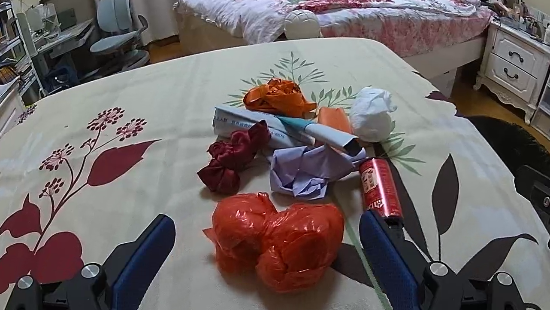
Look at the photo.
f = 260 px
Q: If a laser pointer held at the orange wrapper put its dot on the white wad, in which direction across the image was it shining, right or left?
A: right
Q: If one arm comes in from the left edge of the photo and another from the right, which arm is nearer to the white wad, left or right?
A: right
